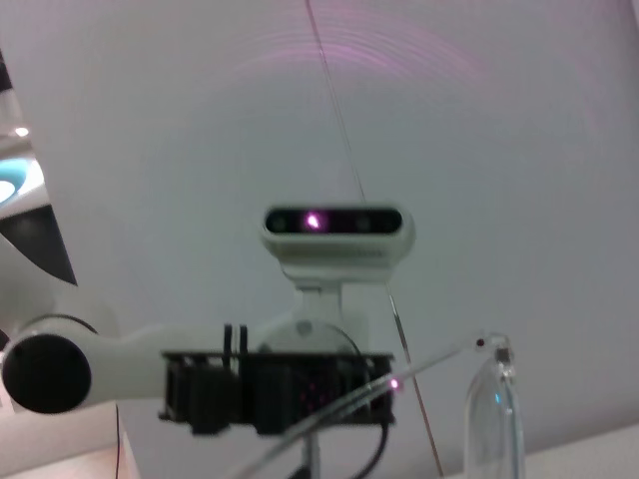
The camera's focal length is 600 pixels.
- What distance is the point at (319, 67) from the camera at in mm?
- Close to 718mm.
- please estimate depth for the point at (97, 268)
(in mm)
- That's 757mm.
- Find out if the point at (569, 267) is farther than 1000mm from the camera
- no
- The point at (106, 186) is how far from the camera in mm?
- 745mm, roughly.
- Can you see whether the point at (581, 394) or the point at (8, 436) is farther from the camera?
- It would be the point at (8, 436).
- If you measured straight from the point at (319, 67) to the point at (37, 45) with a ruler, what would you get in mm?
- approx 337mm
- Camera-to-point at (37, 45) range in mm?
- 728mm, roughly.
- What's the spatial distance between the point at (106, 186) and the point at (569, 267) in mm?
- It comes to 573mm.
